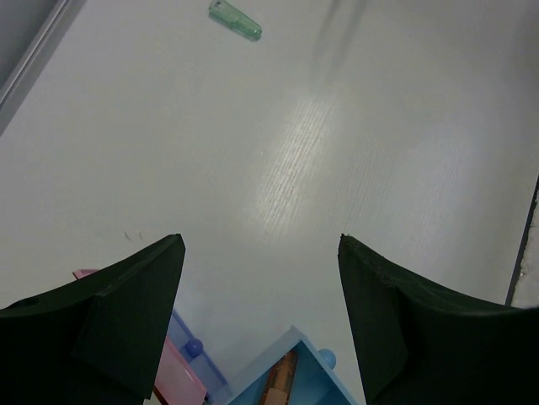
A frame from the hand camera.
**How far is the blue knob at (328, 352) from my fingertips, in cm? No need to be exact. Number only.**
20

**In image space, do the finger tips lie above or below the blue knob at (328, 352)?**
above

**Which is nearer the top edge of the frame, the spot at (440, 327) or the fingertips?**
the fingertips

